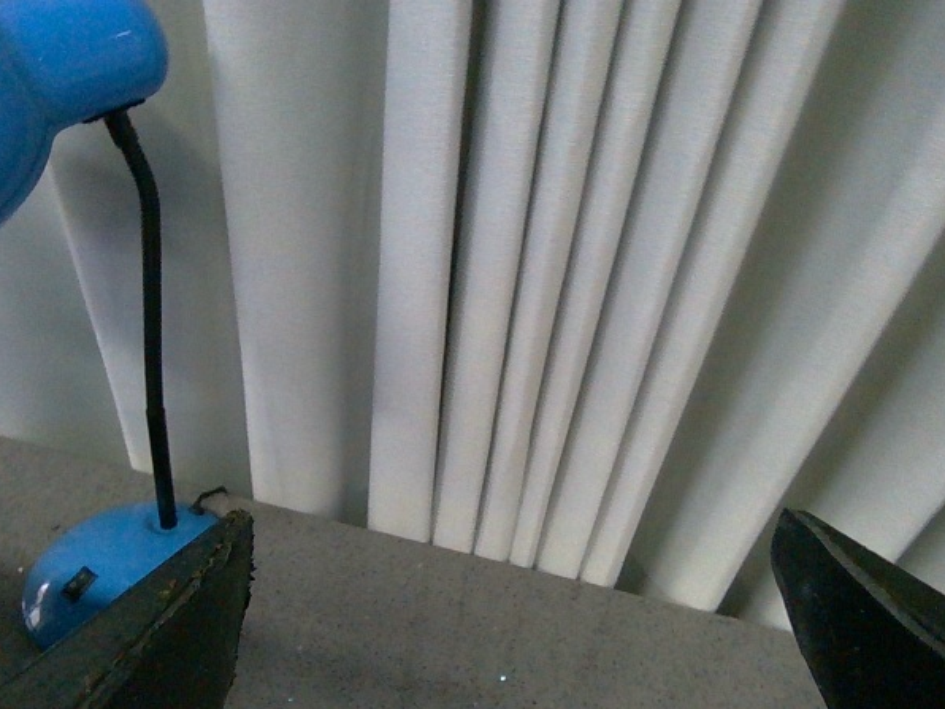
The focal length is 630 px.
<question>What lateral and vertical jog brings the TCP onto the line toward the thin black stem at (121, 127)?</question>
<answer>0.172 m to the left / 0.027 m up.</answer>
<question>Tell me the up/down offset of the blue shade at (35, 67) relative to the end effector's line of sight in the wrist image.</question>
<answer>0.055 m up.</answer>
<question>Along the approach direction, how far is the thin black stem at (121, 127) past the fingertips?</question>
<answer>Approx. 0.253 m.</answer>
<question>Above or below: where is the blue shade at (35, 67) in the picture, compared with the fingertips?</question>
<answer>Above.</answer>
